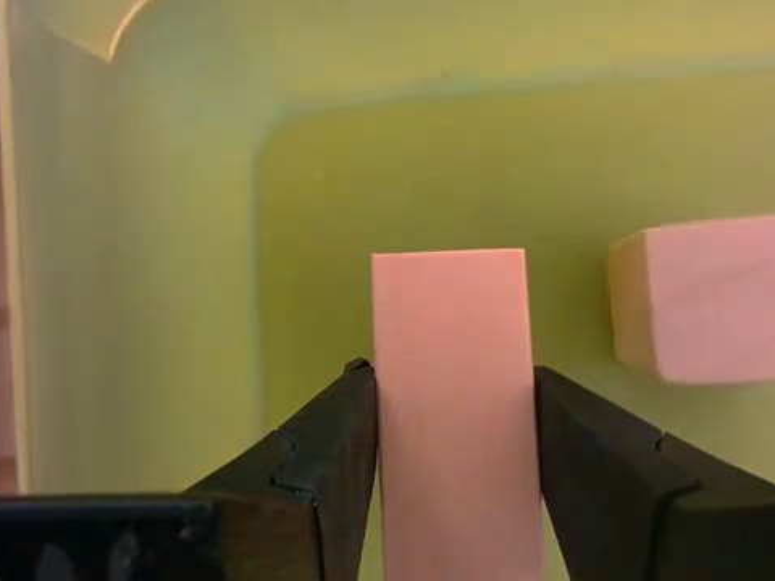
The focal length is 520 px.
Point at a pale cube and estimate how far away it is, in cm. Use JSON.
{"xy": [717, 299], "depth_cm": 9.7}
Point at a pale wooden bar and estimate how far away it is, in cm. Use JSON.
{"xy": [451, 347], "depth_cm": 9.4}
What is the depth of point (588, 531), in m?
0.08
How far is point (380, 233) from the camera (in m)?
0.14
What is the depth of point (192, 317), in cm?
13.4
